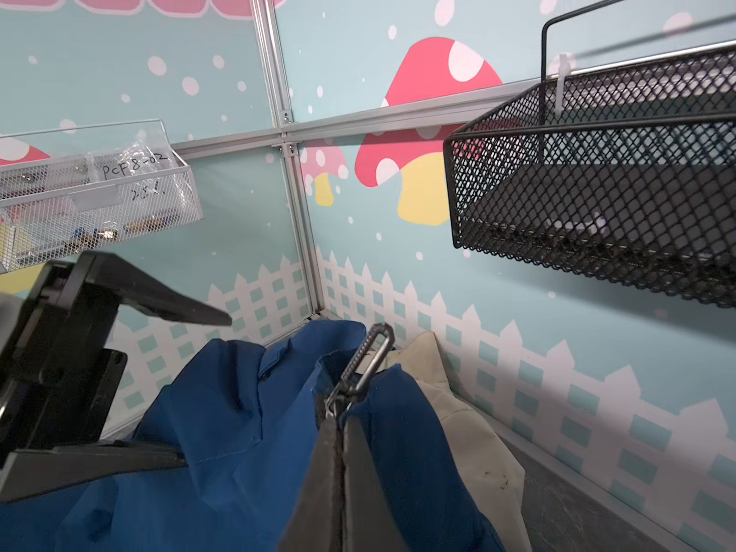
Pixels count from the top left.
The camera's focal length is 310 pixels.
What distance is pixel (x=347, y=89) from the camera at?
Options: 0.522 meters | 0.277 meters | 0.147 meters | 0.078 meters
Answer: 0.522 meters
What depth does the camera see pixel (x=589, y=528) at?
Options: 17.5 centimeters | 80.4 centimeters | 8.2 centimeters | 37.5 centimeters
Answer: 37.5 centimeters
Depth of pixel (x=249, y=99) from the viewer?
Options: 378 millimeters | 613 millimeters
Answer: 613 millimeters
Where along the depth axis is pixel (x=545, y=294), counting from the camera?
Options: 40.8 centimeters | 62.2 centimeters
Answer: 40.8 centimeters
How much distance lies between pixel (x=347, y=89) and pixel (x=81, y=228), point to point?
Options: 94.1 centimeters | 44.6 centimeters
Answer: 44.6 centimeters
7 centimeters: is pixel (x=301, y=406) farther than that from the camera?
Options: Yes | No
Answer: Yes
